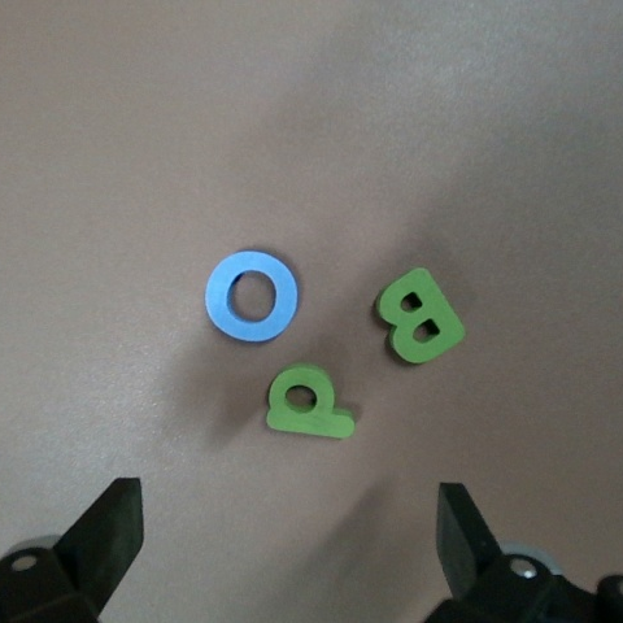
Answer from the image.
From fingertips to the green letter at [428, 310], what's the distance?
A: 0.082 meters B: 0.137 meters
A
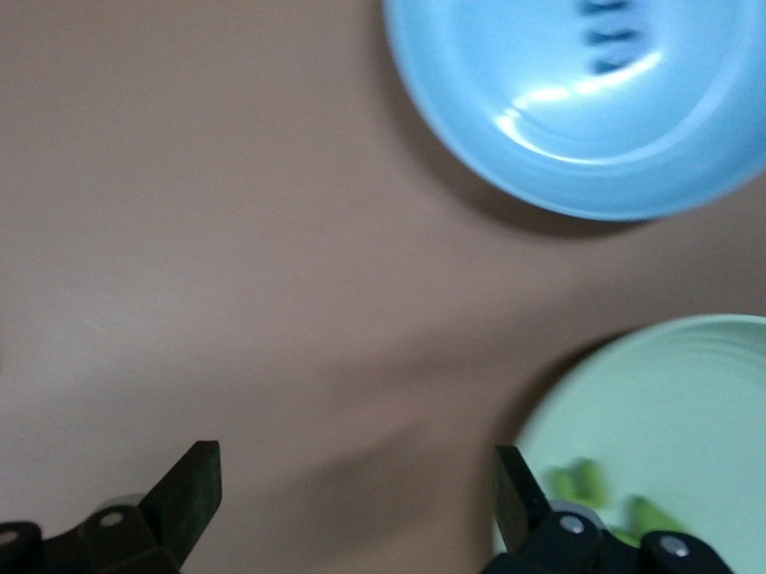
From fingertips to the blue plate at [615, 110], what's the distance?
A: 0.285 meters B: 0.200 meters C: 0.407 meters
B
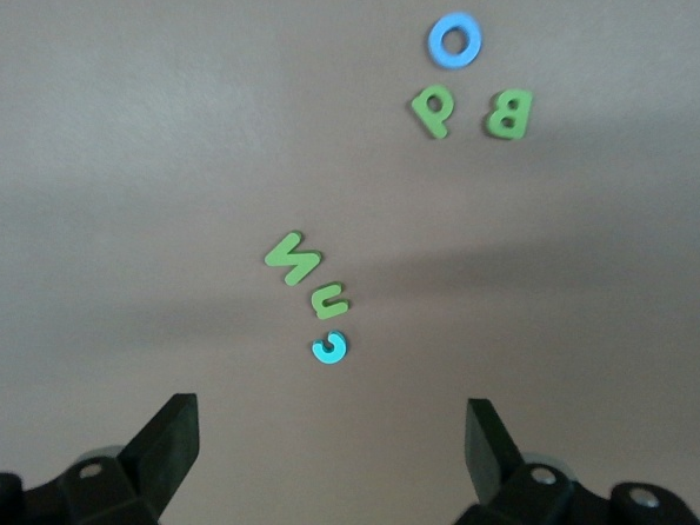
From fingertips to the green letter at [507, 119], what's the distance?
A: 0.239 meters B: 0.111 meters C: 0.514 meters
A
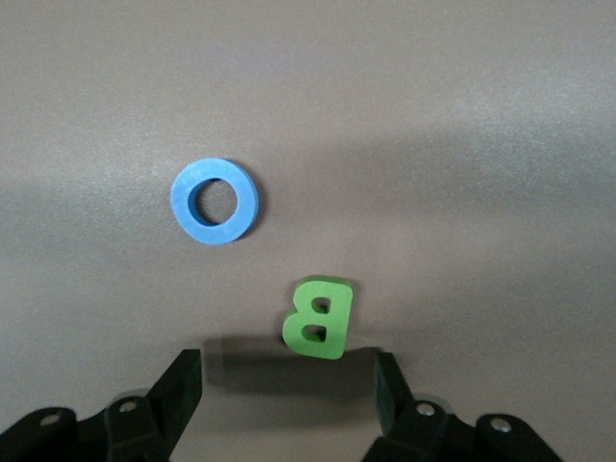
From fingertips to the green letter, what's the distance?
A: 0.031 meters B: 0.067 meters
A
